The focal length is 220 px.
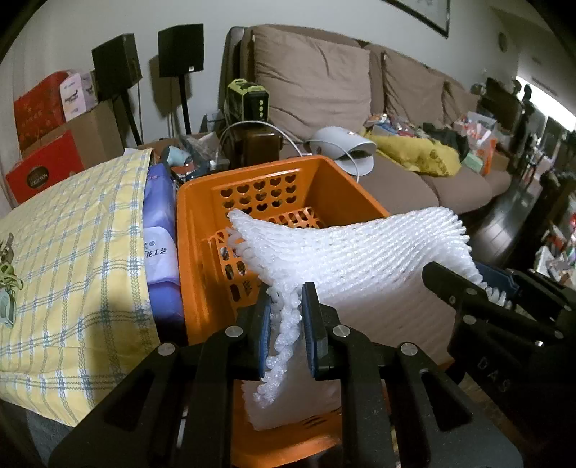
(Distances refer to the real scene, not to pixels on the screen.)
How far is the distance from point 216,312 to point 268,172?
21.4 cm

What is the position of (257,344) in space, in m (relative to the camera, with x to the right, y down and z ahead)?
(-0.010, 0.040, 0.071)

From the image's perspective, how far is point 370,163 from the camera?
2.094 feet

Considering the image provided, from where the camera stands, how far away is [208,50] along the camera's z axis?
0.716 meters

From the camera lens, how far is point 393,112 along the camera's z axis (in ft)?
2.945

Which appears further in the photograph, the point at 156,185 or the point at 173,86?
the point at 173,86

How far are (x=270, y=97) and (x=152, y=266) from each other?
2.314ft

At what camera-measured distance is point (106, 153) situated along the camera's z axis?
1.746ft

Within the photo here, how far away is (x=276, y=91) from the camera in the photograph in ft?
2.176

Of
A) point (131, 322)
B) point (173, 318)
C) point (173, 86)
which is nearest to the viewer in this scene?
point (131, 322)

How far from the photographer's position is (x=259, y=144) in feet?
1.263

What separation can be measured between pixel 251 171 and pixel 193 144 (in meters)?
0.442

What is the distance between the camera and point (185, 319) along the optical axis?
15.2cm

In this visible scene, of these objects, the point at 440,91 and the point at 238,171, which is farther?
the point at 440,91

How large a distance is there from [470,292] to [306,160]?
11.77 inches

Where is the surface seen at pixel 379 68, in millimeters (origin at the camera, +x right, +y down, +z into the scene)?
(463, -811, 814)

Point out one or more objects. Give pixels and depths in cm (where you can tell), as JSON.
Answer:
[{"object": "long brown sofa", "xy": [396, 173], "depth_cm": 66.2}, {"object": "white foam netting sheet", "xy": [360, 252], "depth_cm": 14.7}, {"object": "orange basket", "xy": [202, 223]}, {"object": "yellow plaid cloth", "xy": [72, 252]}]

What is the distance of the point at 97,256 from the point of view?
144mm
